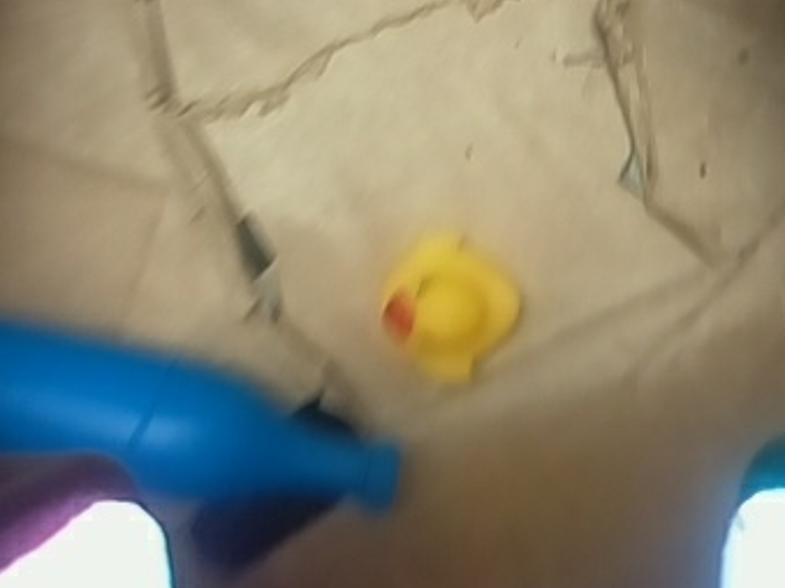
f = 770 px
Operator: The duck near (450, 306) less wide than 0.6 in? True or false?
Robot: False
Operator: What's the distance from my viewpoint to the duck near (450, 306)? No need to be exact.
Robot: Around 7 in
